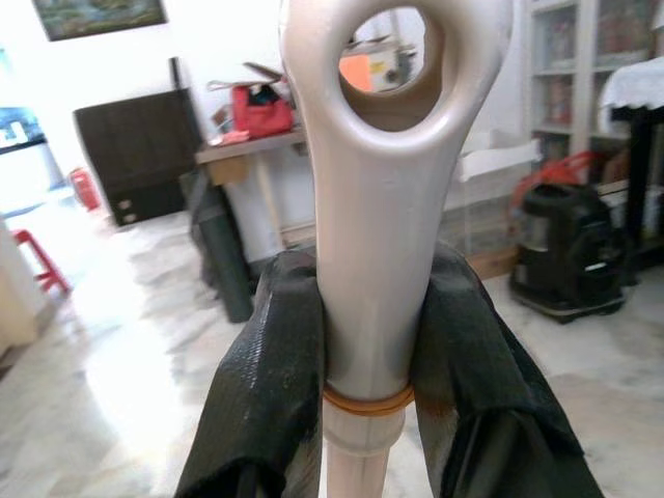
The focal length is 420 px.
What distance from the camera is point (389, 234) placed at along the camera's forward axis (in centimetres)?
6.6

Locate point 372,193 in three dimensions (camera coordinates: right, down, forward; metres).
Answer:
(0.006, -0.008, 0.063)

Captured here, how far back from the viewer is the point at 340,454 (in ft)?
0.357

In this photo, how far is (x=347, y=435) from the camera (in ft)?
0.323

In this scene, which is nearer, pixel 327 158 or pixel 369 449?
pixel 327 158

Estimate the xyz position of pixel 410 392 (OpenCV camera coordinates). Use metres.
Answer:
(0.017, 0.033, 0.094)

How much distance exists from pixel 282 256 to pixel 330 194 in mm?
27

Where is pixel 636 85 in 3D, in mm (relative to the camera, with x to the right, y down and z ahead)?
(813, -434, 1143)

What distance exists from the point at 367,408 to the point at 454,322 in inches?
1.28

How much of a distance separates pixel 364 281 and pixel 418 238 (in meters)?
0.012

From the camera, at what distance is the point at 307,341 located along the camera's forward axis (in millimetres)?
66

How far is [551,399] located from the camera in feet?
0.220

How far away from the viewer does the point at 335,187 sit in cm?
6.4

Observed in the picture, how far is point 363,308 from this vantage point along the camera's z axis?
75 mm

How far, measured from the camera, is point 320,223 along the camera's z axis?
7.2 centimetres

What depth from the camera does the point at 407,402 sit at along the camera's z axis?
94 mm

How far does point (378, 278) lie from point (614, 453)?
1.120 m

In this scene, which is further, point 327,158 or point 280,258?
point 280,258

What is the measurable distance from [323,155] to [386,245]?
17mm

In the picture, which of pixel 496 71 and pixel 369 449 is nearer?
pixel 496 71

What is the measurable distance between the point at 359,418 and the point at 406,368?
0.016 metres
